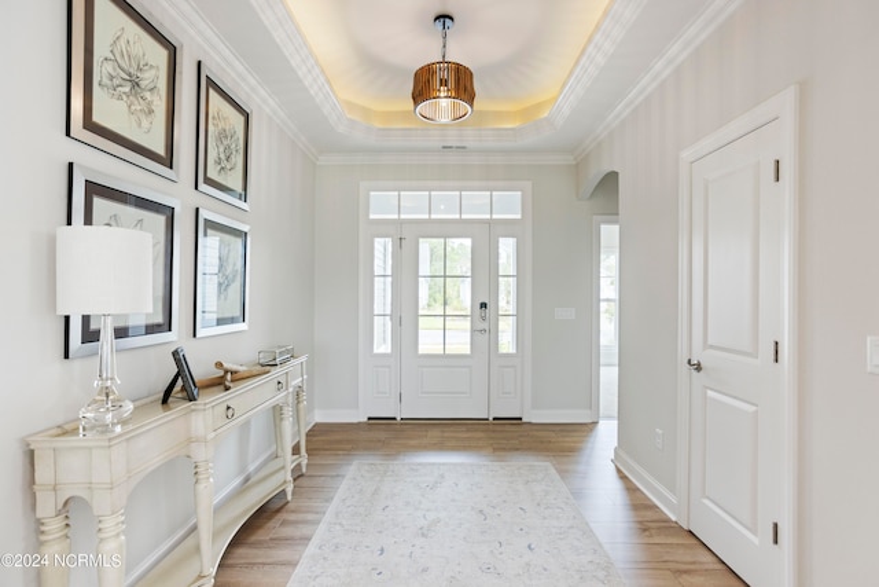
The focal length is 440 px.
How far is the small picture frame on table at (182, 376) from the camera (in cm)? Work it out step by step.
Edges: (179, 346), (166, 404)
Real span ≈ 25.1 cm
Apparent span = √((179 − 166)² + (404 − 346)²) = 59 px
Distance from the camera = focal length × real span / apparent span = 440 × 25.1 / 59 = 187.2 cm
